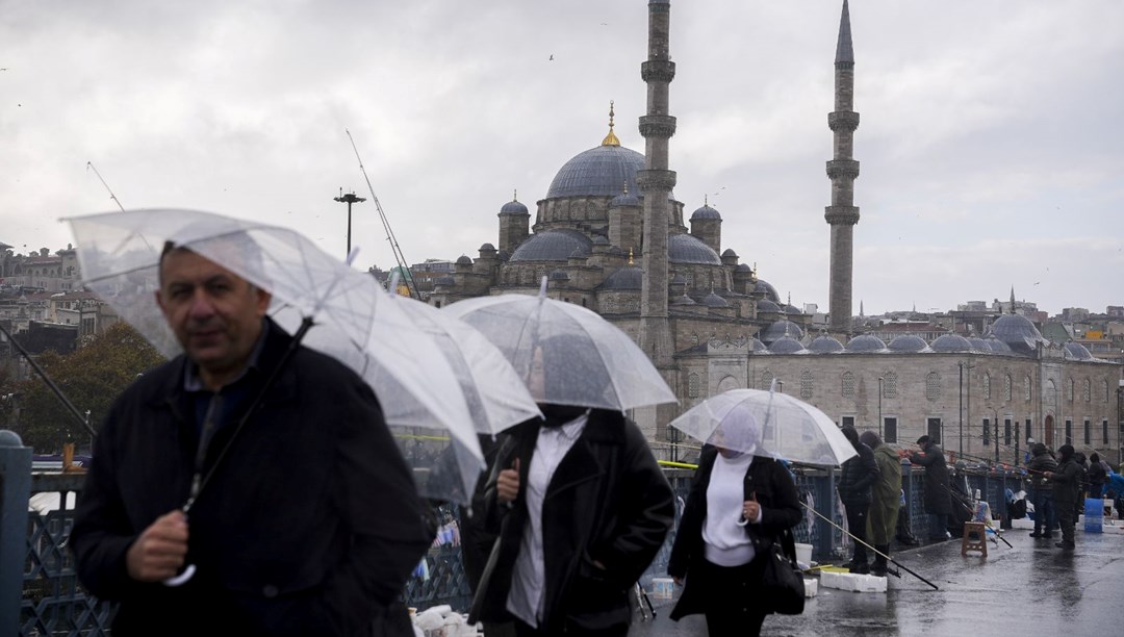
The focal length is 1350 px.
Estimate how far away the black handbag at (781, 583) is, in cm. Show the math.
Endpoints: (779, 544), (786, 615)
True span: about 27.3 cm
Span in the image = sqrt((786 - 779)^2 + (615 - 544)^2) = 71 px
Distance = focal length * true span / span in the image = 1350 * 27.3 / 71 = 519.1 cm
